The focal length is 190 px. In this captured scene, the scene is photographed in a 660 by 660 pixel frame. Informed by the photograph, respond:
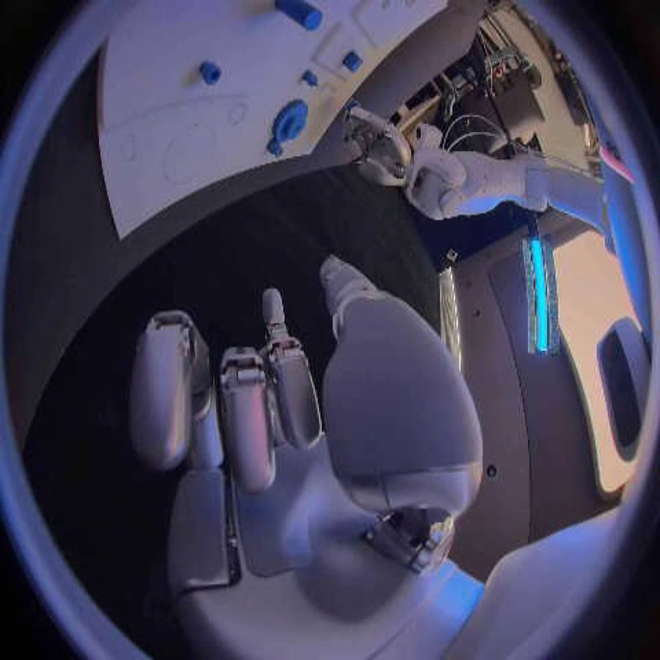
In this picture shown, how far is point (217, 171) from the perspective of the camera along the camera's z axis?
0.189m

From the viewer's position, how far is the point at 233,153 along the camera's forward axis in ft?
0.607

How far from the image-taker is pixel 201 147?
0.448 ft

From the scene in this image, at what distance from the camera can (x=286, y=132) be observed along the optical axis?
21.1 centimetres
